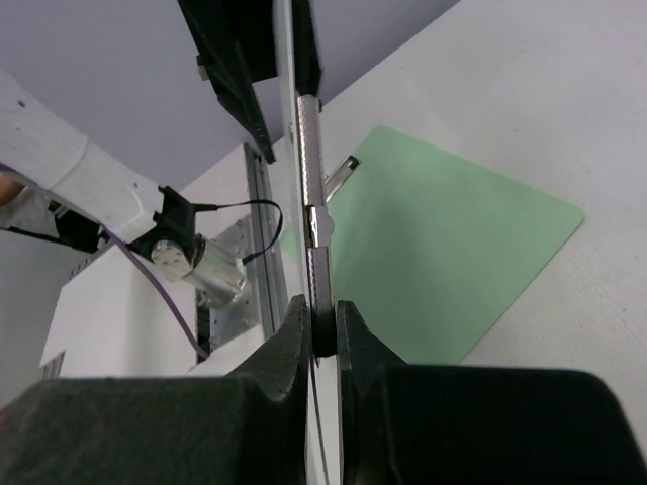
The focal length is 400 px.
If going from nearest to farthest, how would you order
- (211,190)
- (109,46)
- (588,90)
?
(588,90), (109,46), (211,190)

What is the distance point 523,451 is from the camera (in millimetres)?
30

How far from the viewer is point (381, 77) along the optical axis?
0.61 meters

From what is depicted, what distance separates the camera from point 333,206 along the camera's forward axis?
1.748ft

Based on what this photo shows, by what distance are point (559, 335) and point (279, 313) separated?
0.31m

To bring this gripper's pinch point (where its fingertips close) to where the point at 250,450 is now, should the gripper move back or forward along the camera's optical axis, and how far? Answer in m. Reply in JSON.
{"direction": "back", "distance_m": 0.111}

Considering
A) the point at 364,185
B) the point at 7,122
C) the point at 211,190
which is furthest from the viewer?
the point at 211,190

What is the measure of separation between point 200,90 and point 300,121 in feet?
1.92

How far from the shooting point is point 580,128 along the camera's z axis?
1.245 feet

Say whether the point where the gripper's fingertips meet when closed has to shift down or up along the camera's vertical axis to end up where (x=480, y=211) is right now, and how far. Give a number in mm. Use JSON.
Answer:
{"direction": "up", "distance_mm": 57}

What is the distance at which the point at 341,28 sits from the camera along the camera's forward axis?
62.3 centimetres

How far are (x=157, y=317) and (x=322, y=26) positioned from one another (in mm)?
537

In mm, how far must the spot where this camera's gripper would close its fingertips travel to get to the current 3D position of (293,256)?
386

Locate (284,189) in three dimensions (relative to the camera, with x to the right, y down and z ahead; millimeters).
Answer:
(-68, -87, 620)

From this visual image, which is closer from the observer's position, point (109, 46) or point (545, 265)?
point (545, 265)

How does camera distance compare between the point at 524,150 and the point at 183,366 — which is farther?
the point at 183,366

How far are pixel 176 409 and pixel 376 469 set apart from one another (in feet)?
0.08

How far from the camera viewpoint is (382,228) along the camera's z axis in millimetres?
464

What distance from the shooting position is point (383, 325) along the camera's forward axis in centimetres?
40.4

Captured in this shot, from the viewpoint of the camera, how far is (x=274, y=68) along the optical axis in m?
0.27

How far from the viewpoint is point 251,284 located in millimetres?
542

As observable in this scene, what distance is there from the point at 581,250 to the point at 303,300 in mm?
291

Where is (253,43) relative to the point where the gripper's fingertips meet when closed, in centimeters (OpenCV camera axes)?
(-4.5, -14.9, 9.9)

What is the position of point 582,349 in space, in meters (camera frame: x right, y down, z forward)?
(0.192, 0.078, 0.297)

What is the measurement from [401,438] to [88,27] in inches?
28.12

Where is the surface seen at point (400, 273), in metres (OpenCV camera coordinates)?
(0.077, 0.030, 0.422)

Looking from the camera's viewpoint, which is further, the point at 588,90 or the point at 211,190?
the point at 211,190
